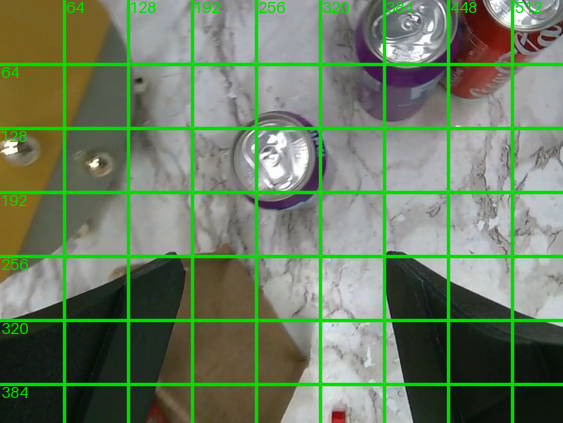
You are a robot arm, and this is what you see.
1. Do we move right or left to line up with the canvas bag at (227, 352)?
left
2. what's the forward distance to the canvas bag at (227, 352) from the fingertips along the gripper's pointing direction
0.4 inches
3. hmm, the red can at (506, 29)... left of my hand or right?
right
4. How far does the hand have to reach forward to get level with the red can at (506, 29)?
5.3 inches
